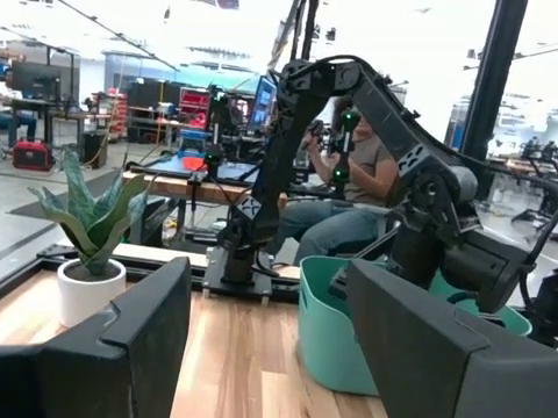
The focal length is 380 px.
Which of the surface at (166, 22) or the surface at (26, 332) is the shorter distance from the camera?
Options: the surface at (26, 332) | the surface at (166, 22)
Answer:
the surface at (26, 332)
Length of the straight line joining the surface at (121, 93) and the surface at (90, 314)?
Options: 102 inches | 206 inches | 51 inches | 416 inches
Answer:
206 inches
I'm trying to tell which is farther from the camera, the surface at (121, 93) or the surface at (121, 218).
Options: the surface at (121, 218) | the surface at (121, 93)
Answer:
the surface at (121, 93)
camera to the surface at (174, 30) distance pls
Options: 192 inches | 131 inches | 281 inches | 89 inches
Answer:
192 inches
